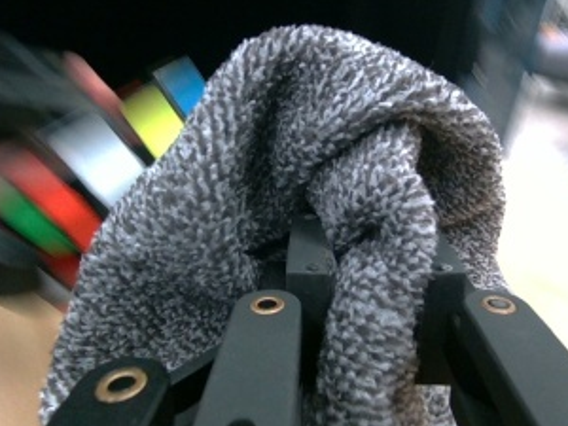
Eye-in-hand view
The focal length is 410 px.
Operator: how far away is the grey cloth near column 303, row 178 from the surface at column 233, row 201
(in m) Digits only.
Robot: 0.017
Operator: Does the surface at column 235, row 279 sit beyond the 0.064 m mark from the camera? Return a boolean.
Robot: True
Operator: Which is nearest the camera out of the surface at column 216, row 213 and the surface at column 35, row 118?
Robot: surface at column 216, row 213
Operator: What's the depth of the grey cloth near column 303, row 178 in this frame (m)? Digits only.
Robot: 0.093
